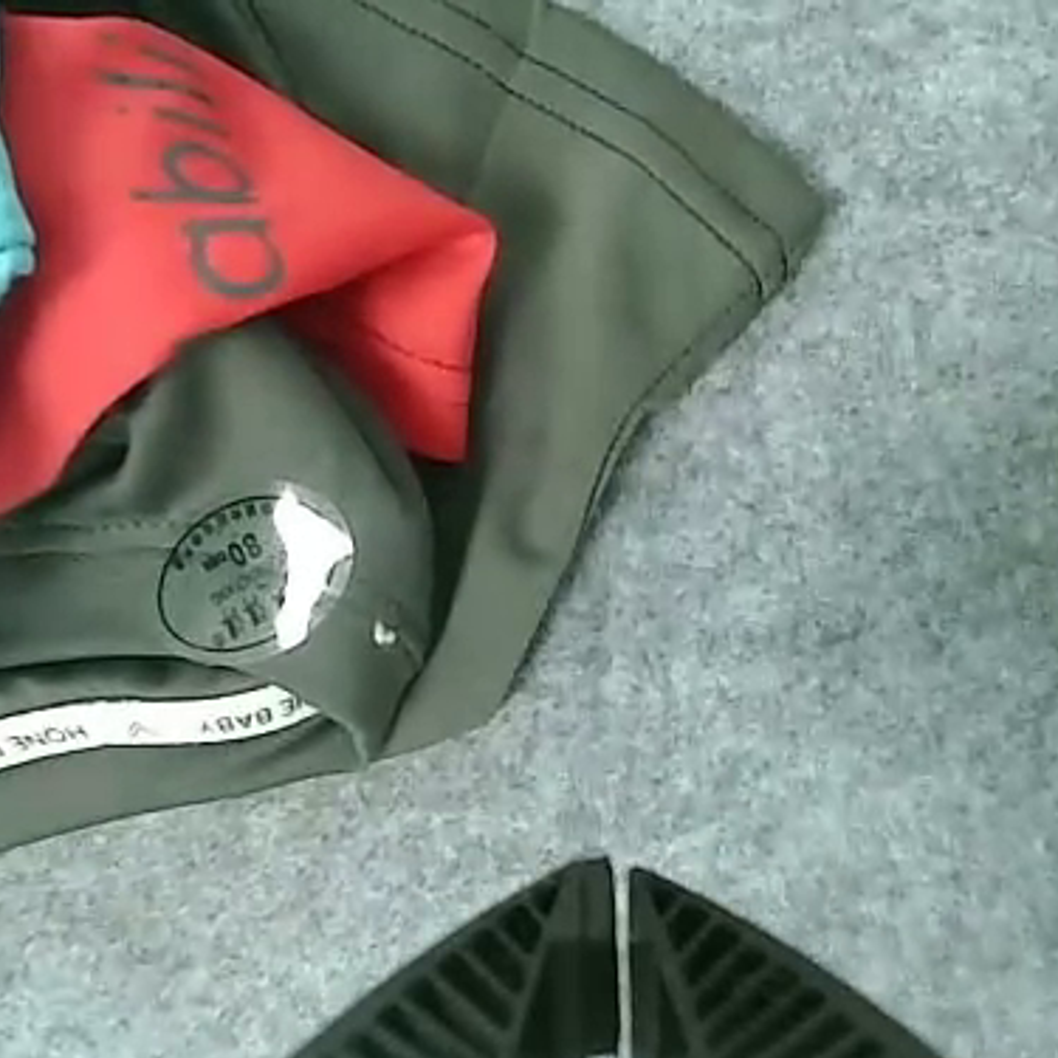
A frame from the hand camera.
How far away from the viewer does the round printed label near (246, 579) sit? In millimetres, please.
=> Close to 198 millimetres.
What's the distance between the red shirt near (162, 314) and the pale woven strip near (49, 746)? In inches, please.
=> Around 3.0 inches, point to point.
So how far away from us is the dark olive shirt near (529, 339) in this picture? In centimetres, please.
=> Depth: 22.0 centimetres.
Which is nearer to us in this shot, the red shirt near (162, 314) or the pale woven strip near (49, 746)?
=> The red shirt is closer to the camera.
